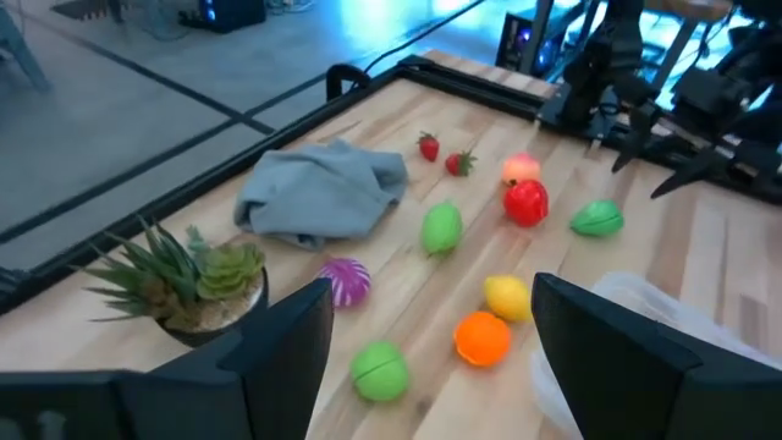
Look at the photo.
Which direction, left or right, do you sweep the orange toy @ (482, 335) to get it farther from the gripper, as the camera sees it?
right
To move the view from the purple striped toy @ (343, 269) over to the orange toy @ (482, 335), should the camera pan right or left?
right
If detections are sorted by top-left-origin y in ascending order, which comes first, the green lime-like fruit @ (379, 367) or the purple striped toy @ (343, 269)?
the purple striped toy
